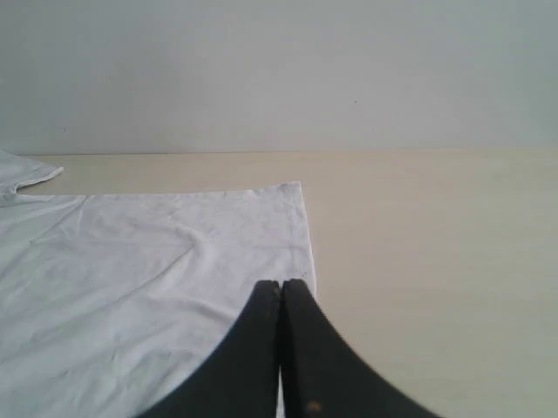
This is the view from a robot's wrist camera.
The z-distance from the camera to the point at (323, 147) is 62 centimetres.
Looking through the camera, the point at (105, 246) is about 43 centimetres away.
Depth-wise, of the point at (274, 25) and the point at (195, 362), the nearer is the point at (195, 362).
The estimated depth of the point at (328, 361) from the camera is 8 centimetres.
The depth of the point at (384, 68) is 54 centimetres.
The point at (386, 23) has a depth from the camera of 51 centimetres.
